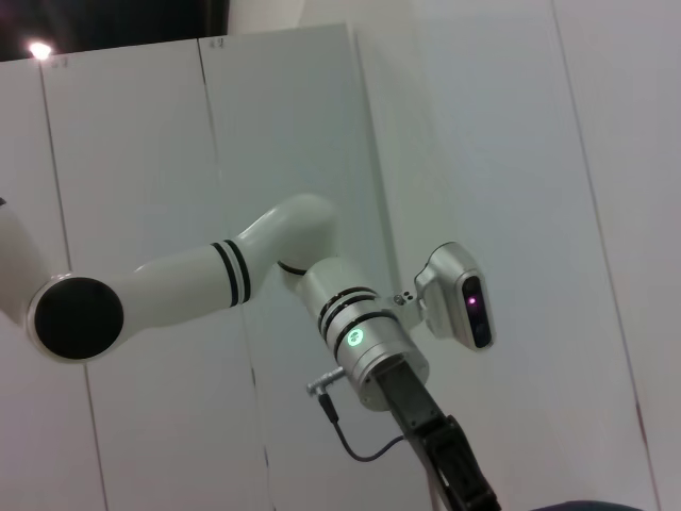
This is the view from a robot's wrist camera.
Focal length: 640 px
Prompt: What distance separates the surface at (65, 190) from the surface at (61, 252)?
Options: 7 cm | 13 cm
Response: 13 cm

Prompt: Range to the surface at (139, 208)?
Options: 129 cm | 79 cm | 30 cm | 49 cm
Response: 129 cm

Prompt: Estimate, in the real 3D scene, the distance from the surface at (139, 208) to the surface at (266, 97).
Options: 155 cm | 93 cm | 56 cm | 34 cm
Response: 34 cm

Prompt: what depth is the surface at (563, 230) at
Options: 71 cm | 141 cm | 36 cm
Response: 71 cm

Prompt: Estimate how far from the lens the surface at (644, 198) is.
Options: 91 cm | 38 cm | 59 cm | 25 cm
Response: 59 cm

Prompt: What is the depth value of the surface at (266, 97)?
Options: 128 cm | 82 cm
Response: 128 cm

